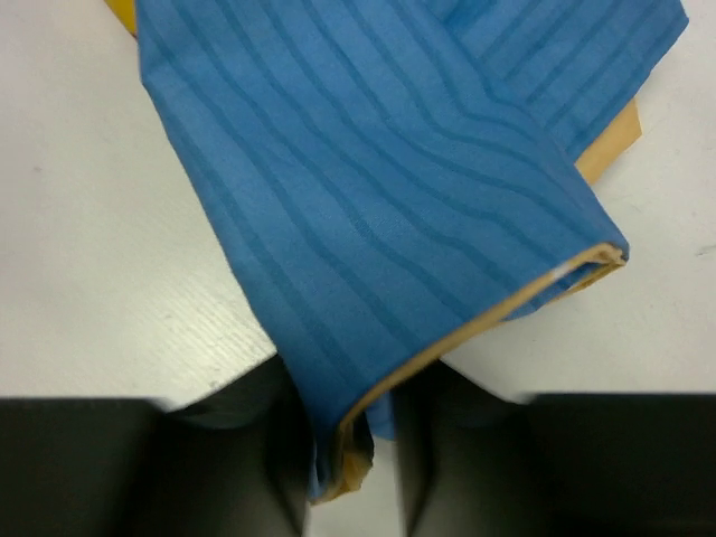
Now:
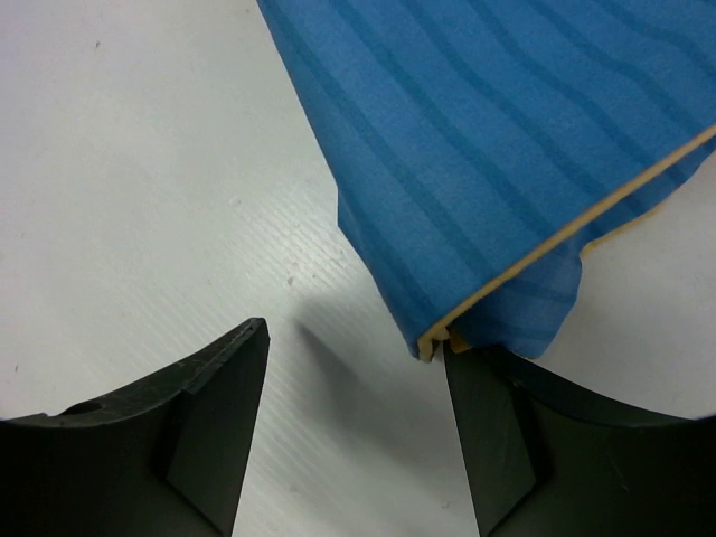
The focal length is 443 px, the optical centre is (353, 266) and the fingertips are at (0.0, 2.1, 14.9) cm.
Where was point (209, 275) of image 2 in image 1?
[135, 380]
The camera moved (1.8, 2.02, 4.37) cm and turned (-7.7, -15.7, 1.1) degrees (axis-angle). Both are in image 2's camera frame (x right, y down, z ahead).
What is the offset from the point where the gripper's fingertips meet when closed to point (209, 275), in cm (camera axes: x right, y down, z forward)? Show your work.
Match in image 1: (135, 380)
Lens distortion: small
Without the rotation = (135, 380) rotated by (7.7, 15.7, -1.1) degrees = (276, 314)
Parallax in x = 276 - 209 = 67 px
Pixels from centre = 276 - 353 = -77 px
Depth = (focal length * move right - pixels from centre * move ahead) / parallax = (443 * 1.8 - (-77) * 4.37) / 67 = (797.4 - (-336.49)) / 67 = 1133.89 / 67 = 16.9 cm
Right of the camera = (x - centre x) * depth / focal length = (209 - 353) * 16.9 / 443 = -5.5 cm
Down from the camera = (y - centre y) * depth / focal length = (275 - 266) * 16.9 / 443 = 0.3 cm
From the fingertips = (right, down, depth) - fingertips = (-5.5, 0.3, 16.9) - (0.0, 2.1, 14.9) = (-5.5, -1.8, 2.0) cm
Would the fingertips close on that exact spot? no
